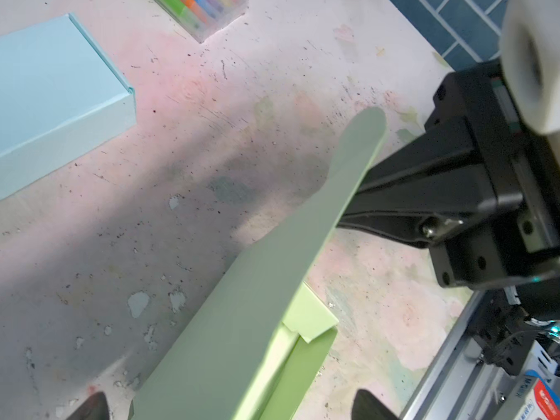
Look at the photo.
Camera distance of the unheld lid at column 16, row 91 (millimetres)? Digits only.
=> 215
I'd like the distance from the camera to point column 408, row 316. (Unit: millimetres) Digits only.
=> 346
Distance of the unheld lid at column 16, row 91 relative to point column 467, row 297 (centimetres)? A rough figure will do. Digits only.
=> 53
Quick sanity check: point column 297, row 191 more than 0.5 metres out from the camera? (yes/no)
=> No
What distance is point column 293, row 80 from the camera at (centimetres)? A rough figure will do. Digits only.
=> 42
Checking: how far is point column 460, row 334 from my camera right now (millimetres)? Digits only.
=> 367
